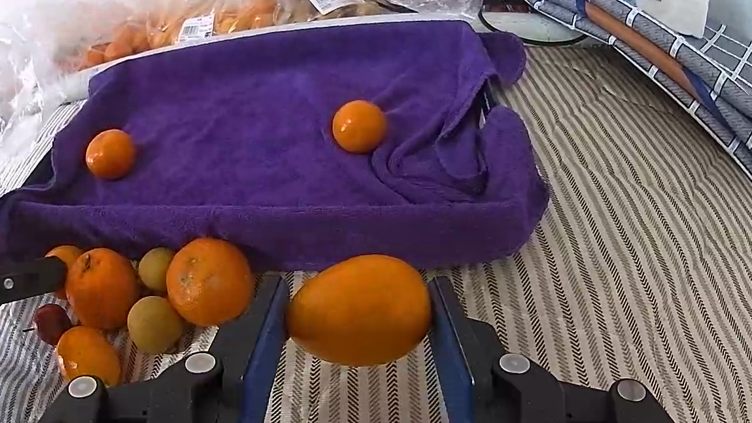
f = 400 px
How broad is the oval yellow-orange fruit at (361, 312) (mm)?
~39 mm
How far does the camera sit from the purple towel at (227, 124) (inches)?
~11.3 in
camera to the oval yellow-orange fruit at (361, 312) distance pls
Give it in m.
~0.100 m
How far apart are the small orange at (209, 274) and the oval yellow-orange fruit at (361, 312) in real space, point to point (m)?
~0.090 m
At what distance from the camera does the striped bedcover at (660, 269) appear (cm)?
~15.8 cm
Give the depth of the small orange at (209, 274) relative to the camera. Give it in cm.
~16.2 cm
